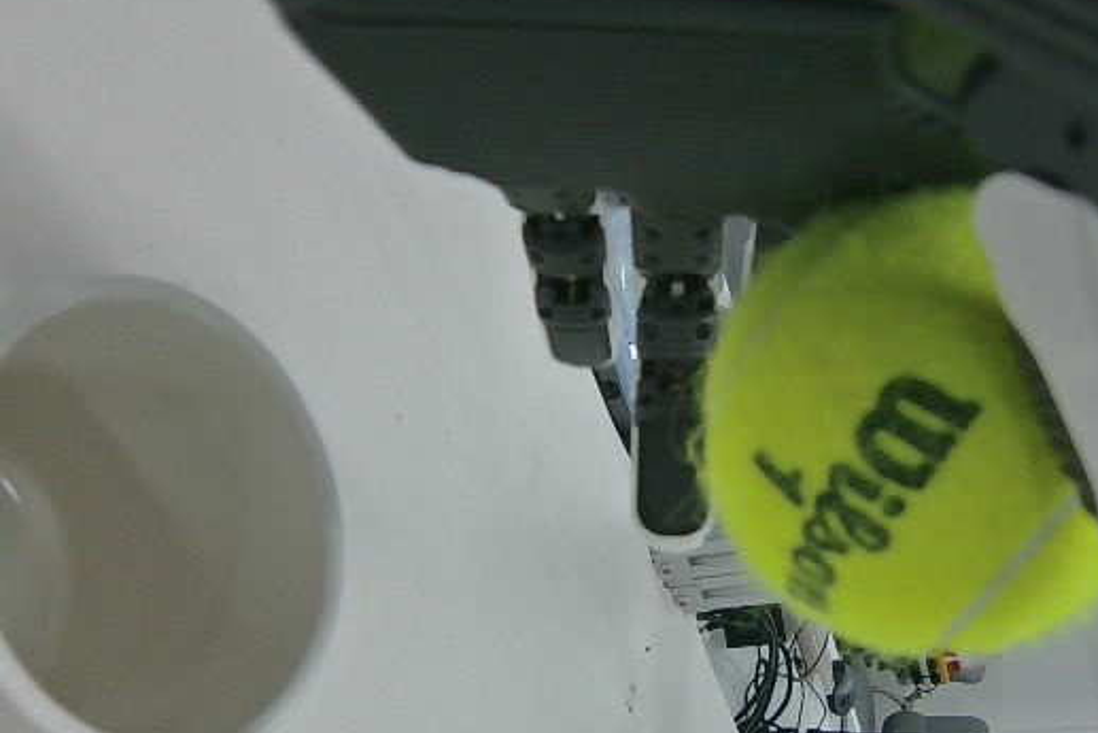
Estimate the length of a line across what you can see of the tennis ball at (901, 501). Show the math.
Real size ≈ 5.3 cm
Endpoints: (796, 236), (961, 653)
Apparent size = √((961 − 796)² + (653 − 236)²) = 448 px
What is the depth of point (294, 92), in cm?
38.8
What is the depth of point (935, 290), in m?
0.097
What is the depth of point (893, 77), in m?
0.079
